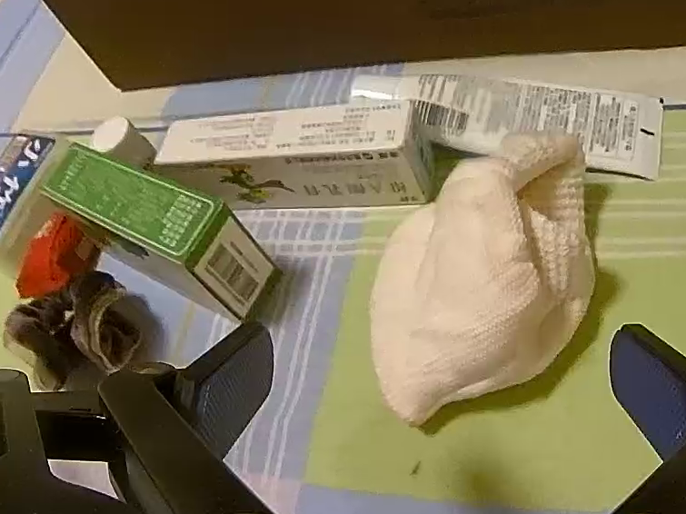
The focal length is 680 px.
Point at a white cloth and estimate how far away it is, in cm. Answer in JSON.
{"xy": [486, 280], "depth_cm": 21.3}
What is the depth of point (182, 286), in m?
0.278
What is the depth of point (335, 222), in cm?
30.4
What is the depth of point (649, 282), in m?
0.251
